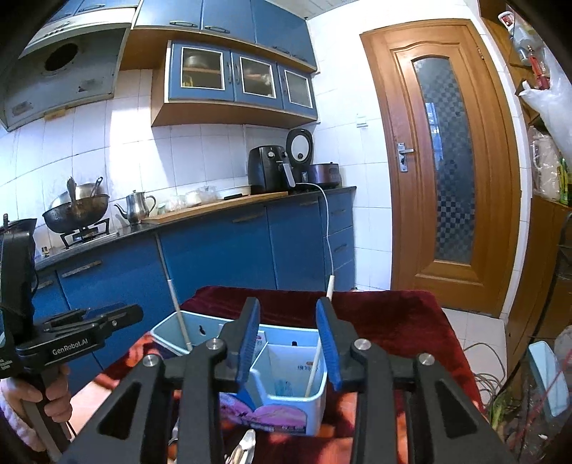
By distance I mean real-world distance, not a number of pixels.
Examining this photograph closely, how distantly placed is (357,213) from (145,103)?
1.554m

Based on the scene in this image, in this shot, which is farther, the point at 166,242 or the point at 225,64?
the point at 225,64

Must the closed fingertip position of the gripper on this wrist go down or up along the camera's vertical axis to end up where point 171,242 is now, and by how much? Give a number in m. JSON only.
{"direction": "up", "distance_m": 0.055}

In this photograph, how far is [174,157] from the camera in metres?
1.051

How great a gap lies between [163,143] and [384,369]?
1.334 m

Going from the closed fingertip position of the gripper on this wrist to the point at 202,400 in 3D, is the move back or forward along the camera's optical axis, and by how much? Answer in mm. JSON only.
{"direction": "back", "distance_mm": 79}

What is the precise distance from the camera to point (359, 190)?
55.73 inches

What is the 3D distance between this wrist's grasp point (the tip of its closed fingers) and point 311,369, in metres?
0.126

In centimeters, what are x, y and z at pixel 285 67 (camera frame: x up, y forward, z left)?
(122.9, 112.1, 1.0)

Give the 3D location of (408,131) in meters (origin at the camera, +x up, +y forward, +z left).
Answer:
(0.690, 1.019, -0.725)

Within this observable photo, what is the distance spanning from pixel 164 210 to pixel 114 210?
0.289 metres

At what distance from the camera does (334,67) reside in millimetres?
1174

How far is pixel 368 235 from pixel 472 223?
0.736 meters

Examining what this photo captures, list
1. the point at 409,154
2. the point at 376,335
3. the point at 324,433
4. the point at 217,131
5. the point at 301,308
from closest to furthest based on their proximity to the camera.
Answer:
the point at 324,433 < the point at 376,335 < the point at 301,308 < the point at 409,154 < the point at 217,131

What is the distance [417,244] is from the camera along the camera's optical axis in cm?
120.4

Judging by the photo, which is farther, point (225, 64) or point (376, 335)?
point (225, 64)

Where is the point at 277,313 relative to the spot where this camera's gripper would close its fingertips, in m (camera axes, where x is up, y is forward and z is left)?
(-0.096, 0.297, 0.019)

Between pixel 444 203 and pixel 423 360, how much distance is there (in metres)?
1.326

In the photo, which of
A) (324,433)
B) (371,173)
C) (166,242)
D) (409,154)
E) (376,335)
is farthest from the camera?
(371,173)

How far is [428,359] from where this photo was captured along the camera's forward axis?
63mm

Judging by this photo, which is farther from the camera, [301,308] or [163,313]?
[163,313]

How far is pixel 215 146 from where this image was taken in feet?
4.010

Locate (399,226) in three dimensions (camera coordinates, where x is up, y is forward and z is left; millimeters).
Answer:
(137, 1254, -717)

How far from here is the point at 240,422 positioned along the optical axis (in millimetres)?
186

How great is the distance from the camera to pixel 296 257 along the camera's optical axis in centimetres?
110.8

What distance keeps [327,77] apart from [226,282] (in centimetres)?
155.6

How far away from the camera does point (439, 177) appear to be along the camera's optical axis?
992 mm
